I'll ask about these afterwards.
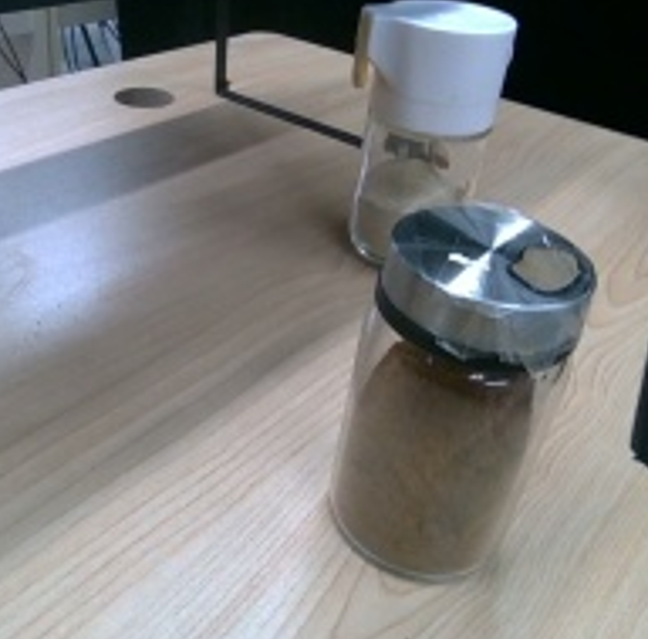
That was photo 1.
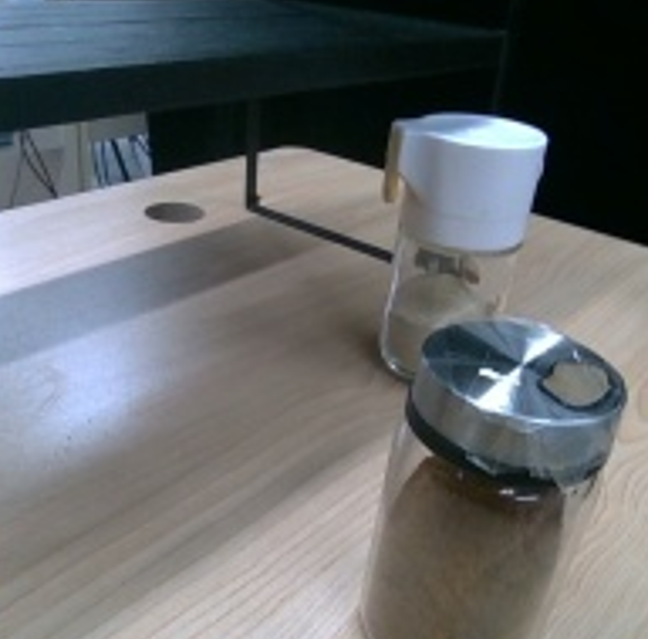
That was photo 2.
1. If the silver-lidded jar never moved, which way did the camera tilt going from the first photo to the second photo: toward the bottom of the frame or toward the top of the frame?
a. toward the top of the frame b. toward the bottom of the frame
a
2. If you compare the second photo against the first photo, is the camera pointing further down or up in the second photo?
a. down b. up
b
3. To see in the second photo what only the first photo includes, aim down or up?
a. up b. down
b
